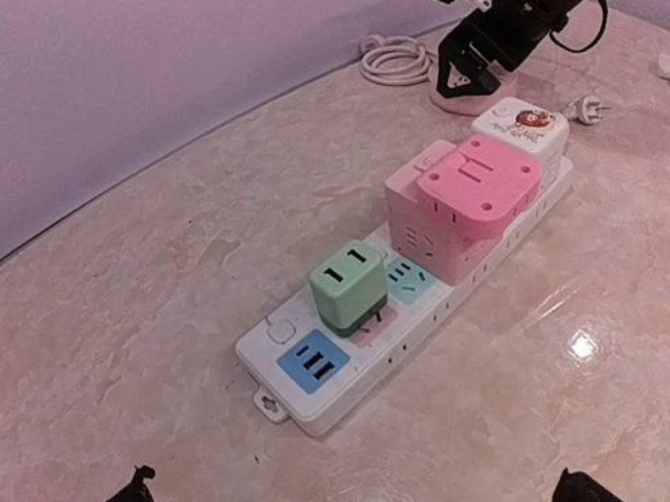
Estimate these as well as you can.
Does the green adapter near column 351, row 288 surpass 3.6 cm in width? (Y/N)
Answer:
Y
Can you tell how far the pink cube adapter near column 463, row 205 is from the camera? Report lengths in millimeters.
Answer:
~244 mm
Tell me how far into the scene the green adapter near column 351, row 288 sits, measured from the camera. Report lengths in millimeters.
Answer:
~263 mm
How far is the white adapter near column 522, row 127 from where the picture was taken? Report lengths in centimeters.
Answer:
~30.6 cm
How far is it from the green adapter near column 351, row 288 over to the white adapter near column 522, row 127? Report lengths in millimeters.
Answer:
~168 mm
